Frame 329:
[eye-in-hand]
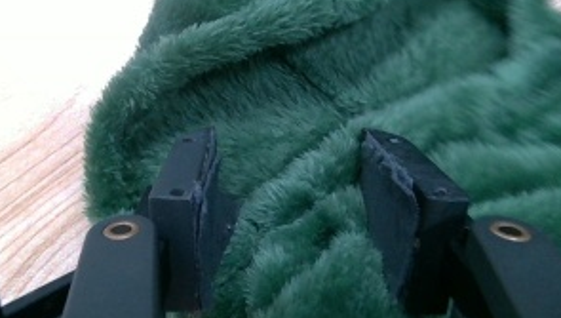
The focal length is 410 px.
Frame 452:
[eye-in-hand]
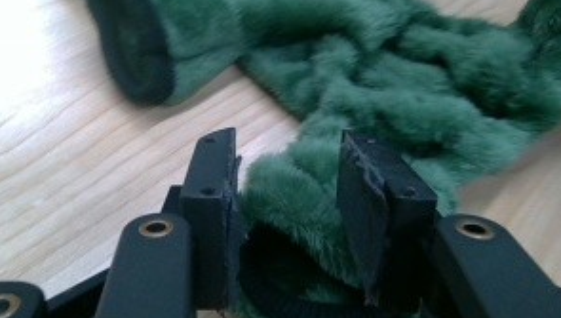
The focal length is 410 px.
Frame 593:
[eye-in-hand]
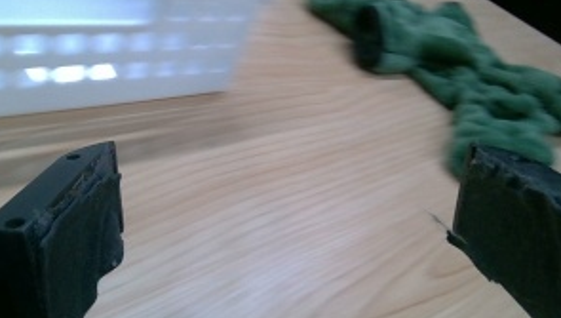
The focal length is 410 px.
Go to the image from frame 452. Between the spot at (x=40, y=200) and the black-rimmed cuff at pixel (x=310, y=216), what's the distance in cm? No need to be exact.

I get 8 centimeters.

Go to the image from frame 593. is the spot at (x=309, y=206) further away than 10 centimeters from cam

yep

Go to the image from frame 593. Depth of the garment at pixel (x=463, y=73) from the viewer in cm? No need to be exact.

Around 34 centimeters.

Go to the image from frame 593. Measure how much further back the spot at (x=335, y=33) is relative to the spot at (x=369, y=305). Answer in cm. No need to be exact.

That's about 19 centimeters.

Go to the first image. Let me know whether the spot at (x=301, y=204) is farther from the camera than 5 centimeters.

yep

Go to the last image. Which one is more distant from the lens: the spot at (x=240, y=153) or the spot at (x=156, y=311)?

The spot at (x=240, y=153) is further.

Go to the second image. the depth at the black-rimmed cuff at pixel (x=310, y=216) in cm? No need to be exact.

Roughly 10 centimeters from the viewpoint.

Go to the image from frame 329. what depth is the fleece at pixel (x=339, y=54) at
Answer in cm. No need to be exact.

About 12 centimeters.

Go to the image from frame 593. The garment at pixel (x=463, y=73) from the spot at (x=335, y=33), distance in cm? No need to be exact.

Close to 11 centimeters.

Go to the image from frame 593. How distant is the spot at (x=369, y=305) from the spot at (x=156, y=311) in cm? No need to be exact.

Roughly 8 centimeters in a straight line.

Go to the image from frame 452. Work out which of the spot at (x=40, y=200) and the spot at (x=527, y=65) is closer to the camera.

Pretty sure it's the spot at (x=40, y=200).

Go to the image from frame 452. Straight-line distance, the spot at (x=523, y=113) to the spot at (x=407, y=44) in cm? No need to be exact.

5 centimeters or so.

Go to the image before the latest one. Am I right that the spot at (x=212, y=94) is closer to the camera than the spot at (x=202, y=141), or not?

nope

